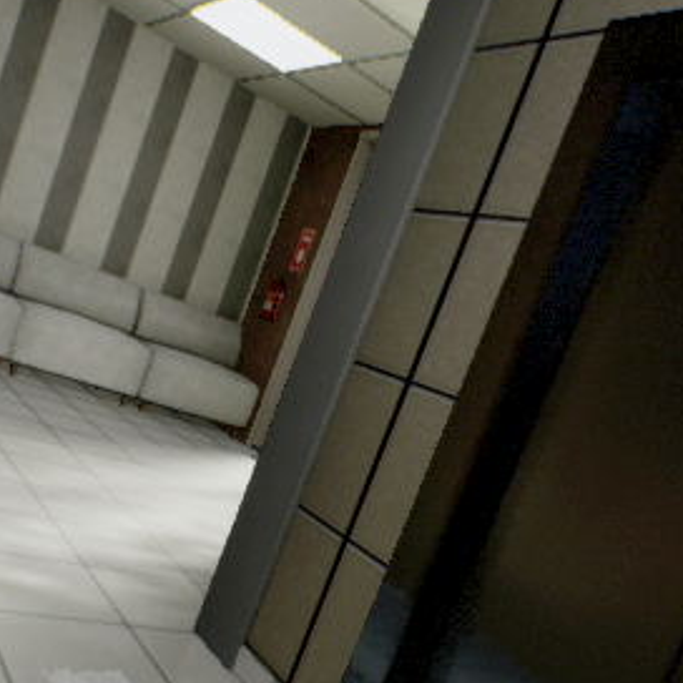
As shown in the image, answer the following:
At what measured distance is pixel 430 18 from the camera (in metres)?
2.81

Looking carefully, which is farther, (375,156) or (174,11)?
(174,11)

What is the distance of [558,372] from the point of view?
2113mm

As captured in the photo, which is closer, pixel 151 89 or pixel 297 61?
pixel 297 61

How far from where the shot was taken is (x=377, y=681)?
202cm

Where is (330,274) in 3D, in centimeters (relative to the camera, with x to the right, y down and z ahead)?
(-4, -20, 280)

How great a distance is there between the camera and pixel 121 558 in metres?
3.25

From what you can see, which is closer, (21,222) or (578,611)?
(578,611)

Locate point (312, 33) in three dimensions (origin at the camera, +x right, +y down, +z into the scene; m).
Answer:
(-0.23, -2.21, 6.40)

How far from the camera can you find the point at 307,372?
272cm

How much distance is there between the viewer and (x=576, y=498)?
1940mm

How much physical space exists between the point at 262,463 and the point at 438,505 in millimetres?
871

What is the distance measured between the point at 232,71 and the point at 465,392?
21.7 feet

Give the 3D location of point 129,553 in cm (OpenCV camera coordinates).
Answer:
(-92, 93, 335)

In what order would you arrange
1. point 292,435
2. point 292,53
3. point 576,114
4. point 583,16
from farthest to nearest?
point 292,53
point 292,435
point 583,16
point 576,114

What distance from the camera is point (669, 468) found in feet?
5.88

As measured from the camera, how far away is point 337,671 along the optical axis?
2190 millimetres

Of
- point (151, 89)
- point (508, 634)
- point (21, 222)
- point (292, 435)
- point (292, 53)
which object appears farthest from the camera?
point (151, 89)

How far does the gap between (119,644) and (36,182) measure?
5.92m

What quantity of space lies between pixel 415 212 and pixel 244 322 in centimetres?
635

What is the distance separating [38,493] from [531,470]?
2.58 metres

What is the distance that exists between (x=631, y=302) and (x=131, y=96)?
22.1ft

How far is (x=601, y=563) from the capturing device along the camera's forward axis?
1829 mm
